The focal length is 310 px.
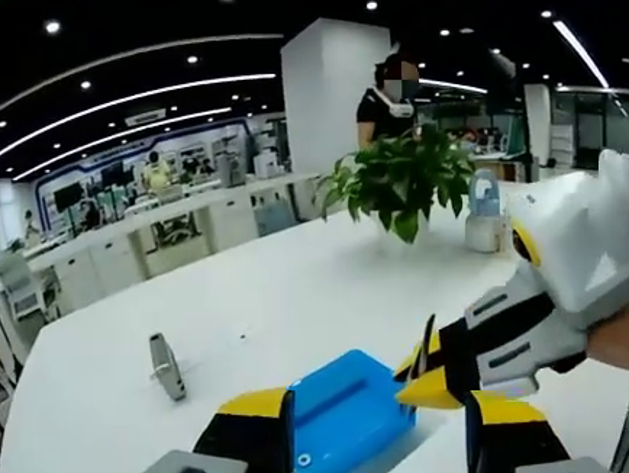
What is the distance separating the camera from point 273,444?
0.237 ft

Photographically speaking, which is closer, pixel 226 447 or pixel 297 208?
pixel 226 447

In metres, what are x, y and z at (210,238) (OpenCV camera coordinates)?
(-1.011, 0.017, 2.849)

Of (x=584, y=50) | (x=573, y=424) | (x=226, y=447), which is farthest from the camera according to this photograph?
(x=584, y=50)

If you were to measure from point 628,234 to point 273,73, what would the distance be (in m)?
4.966

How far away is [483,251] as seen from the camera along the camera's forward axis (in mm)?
687

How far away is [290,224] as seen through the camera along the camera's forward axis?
3.758 meters

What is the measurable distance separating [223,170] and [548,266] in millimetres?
3322

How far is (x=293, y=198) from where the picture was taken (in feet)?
12.939

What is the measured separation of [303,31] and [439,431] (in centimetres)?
361.3

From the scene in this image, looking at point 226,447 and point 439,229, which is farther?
point 439,229

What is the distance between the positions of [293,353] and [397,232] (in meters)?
0.366

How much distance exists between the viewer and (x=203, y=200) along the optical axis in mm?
2583

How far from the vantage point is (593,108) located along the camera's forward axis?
131.77 inches

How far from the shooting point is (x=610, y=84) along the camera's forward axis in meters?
2.885

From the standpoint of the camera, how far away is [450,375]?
16.0 centimetres

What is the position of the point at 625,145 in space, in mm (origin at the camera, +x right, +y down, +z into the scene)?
(5193, -1696, 3021)
